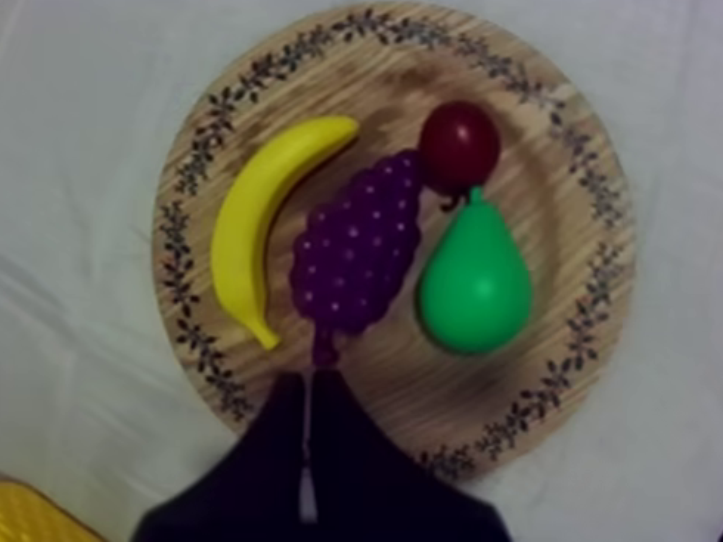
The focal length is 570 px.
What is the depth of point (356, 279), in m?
0.322
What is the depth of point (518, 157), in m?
0.340
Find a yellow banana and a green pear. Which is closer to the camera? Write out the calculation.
Yellow banana: pixel (310, 142), depth ~ 35.1 cm
Green pear: pixel (475, 290), depth ~ 29.3 cm
Depths: 29.3 < 35.1
Closer to the camera: green pear
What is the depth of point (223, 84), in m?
0.391
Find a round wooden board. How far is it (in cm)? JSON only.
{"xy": [369, 62], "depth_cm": 36.5}
